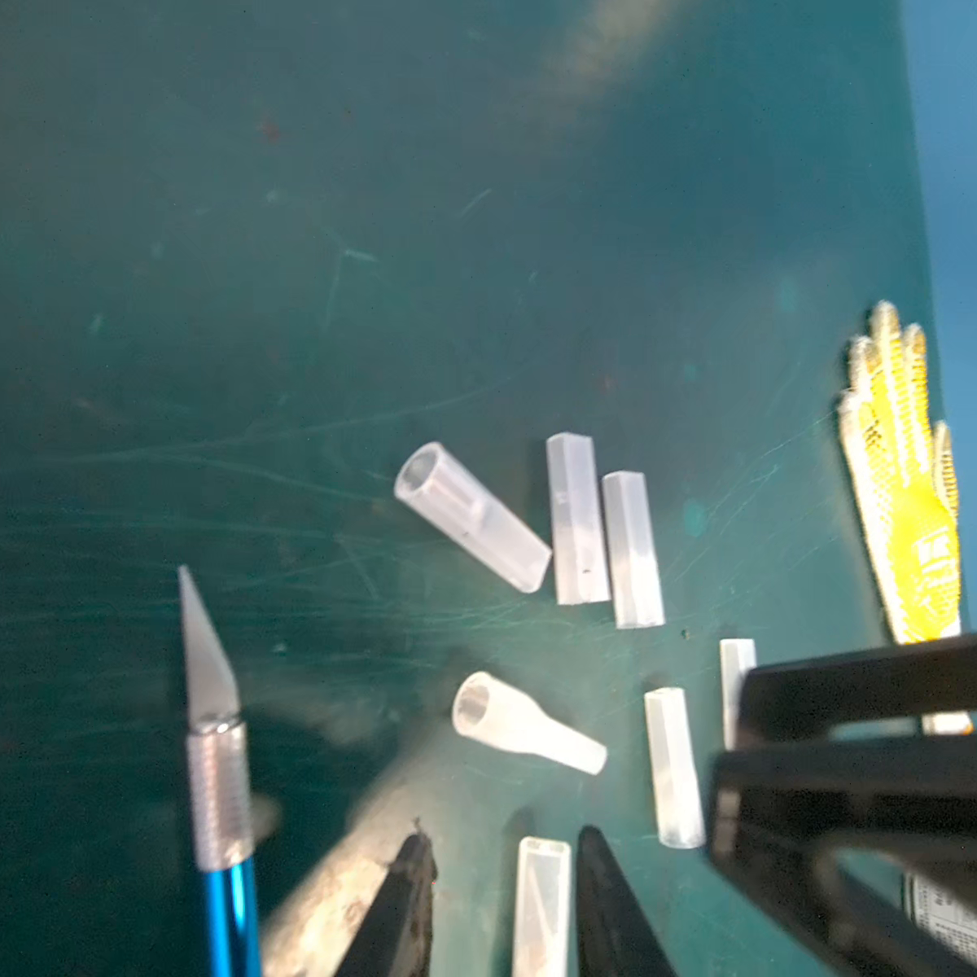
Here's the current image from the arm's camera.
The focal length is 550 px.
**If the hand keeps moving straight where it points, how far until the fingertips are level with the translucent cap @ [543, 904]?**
1.1 cm forward.

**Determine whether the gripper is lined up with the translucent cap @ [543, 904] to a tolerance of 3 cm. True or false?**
False.

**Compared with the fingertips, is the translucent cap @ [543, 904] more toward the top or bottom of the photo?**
Bottom.

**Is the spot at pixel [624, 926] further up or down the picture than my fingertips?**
Down.

